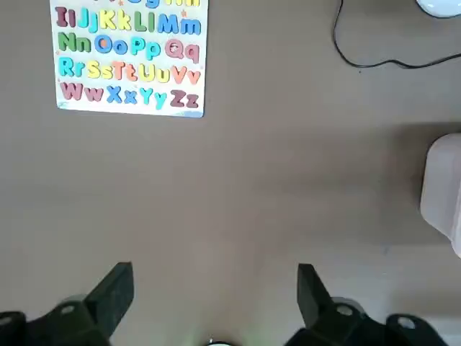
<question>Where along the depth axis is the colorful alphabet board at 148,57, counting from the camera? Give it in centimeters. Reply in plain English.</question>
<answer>Somewhere near 54.1 cm.</answer>
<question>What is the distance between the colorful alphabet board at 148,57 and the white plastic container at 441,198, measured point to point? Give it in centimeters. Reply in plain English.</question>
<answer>Roughly 61.3 cm.</answer>
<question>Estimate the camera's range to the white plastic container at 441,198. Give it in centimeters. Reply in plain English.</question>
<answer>Depth: 51.1 cm.</answer>
